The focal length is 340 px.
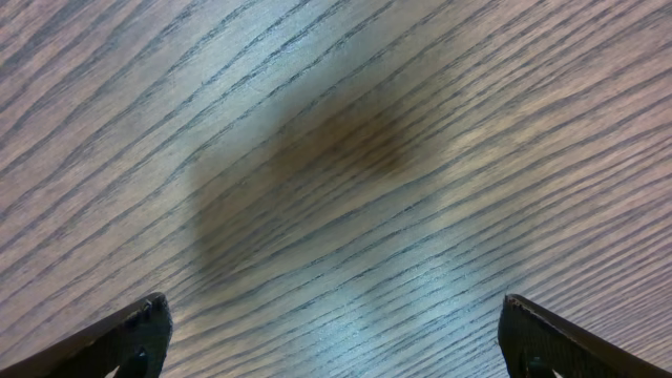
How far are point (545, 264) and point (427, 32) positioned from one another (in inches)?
4.57

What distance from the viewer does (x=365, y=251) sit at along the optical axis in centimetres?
15.0

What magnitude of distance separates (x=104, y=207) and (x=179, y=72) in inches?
2.54

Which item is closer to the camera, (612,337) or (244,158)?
(244,158)

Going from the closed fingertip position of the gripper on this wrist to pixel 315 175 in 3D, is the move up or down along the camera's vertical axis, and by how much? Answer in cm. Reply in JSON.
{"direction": "up", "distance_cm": 4.0}

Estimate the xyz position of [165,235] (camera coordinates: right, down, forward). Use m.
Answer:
(-0.071, 0.020, 0.145)

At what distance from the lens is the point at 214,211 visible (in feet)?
0.468

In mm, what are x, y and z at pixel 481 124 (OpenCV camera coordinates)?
(60, -26, 138)

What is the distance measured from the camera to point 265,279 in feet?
0.498

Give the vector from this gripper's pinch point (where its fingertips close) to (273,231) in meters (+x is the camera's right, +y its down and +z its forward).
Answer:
(-0.025, -0.016, 0.051)

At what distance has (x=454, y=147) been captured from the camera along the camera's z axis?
0.140 meters

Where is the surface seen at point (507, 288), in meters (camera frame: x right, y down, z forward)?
(0.082, 0.047, 0.158)

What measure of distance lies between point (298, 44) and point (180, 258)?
0.102 m

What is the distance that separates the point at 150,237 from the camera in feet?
0.474

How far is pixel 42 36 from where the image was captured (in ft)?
0.405

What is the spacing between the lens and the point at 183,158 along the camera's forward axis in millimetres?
136

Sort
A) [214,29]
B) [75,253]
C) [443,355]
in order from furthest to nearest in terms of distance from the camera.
[443,355]
[75,253]
[214,29]

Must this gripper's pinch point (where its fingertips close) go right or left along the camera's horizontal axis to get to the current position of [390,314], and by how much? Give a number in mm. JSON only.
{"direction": "right", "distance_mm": 27}

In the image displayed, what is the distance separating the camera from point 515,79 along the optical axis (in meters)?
0.134

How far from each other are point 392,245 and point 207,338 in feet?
0.316

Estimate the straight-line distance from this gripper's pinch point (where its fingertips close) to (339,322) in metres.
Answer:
0.070

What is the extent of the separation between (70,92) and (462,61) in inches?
5.93

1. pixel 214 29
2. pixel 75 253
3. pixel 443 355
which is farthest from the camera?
pixel 443 355

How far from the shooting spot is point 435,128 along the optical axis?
0.452 ft

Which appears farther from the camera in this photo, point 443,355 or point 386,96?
point 443,355

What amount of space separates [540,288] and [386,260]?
75 mm

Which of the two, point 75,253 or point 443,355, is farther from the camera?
point 443,355
